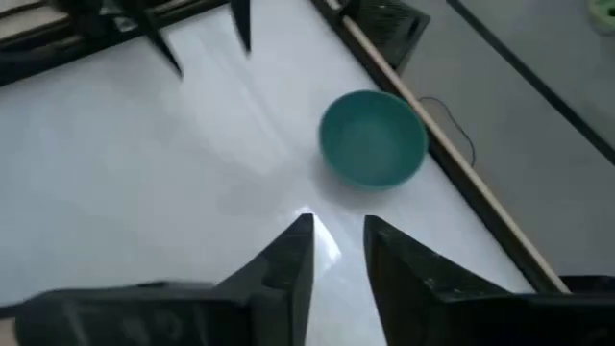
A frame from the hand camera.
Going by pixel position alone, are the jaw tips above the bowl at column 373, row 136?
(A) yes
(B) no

(B) no

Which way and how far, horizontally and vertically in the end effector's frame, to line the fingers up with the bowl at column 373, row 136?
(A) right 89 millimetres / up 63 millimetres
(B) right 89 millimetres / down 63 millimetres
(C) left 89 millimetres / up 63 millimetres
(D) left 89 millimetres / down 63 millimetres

(B) right 89 millimetres / down 63 millimetres

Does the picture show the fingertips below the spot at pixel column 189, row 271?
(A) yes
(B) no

(B) no

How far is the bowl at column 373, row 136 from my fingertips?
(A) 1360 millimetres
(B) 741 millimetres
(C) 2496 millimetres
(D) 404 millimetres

(D) 404 millimetres

